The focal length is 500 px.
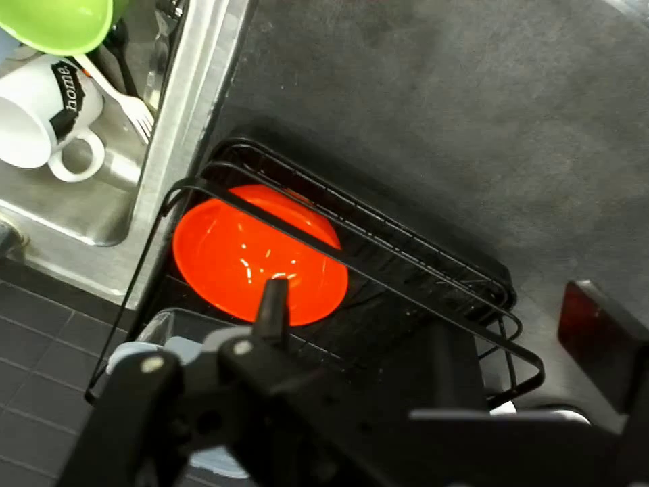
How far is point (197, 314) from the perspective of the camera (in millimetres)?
456

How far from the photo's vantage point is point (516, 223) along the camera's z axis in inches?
16.68

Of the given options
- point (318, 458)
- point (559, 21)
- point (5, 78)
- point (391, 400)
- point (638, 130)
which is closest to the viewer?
point (318, 458)

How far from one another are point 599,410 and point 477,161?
38.3 cm

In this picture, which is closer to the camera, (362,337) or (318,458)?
(318,458)

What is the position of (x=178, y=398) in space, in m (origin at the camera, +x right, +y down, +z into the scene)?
(-0.031, 0.033, 0.106)

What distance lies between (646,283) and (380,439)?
45.2 centimetres

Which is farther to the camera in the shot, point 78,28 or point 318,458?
point 78,28

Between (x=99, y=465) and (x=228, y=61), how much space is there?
1.126 ft

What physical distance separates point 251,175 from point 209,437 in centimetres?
25.1

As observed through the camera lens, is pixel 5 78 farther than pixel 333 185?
Yes

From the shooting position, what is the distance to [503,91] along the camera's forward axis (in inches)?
13.77

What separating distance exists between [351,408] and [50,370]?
64.1 cm

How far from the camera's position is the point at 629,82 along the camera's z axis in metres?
0.326

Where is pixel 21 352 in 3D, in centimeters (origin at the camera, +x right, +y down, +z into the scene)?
(-36.9, 13.3, 61.2)

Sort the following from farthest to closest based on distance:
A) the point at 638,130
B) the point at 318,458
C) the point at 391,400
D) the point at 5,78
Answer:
the point at 5,78, the point at 391,400, the point at 638,130, the point at 318,458

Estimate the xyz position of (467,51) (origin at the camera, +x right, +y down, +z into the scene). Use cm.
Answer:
(9.8, -13.2, 33.7)

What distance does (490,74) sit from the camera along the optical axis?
1.131 ft

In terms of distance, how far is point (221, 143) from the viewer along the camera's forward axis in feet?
1.216

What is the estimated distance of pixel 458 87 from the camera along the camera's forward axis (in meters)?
0.356

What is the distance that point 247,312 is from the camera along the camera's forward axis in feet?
1.417

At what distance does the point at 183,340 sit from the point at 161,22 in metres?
0.315

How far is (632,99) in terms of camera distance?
0.333 meters
